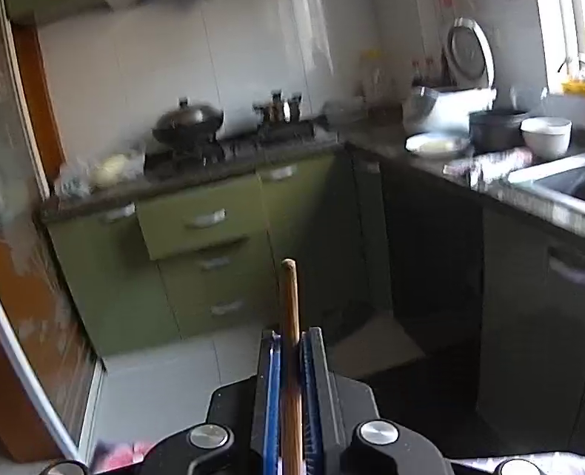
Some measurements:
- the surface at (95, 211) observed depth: 1.67 m
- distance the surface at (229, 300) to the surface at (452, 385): 0.99 m
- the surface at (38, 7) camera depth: 1.51 m
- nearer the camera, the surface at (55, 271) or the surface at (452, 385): the surface at (452, 385)
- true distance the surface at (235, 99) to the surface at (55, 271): 1.19 m
